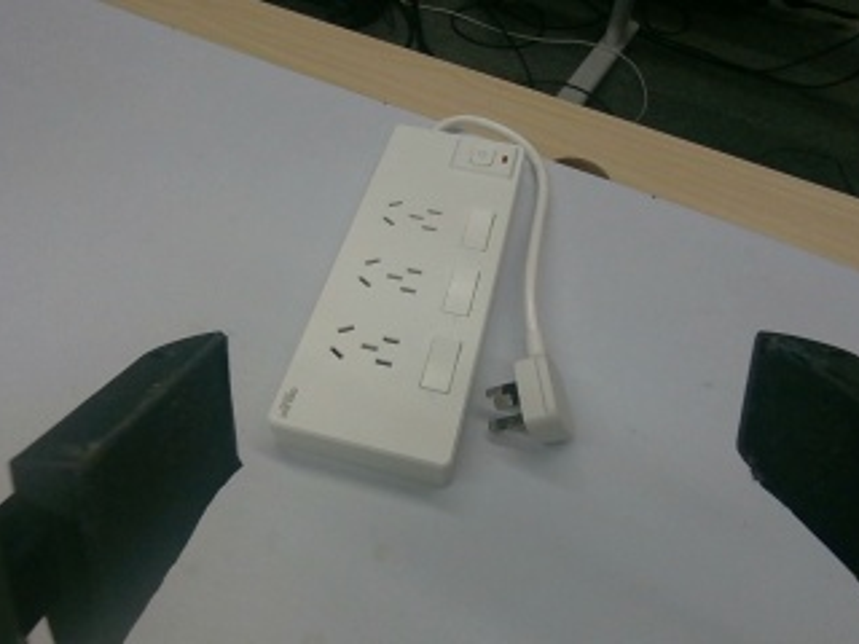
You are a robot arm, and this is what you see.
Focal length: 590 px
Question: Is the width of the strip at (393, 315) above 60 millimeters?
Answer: Yes.

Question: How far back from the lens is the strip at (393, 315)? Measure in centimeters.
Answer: Around 29.3 centimeters.

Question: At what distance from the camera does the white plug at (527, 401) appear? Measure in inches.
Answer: Around 10.3 inches.

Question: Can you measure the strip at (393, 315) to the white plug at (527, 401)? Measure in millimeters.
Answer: Around 80 millimeters, point to point.

